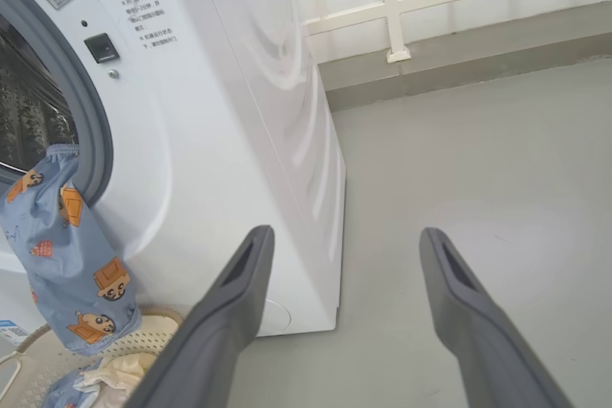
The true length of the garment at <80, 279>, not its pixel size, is 23.3 cm.
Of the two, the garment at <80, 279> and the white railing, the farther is the white railing.
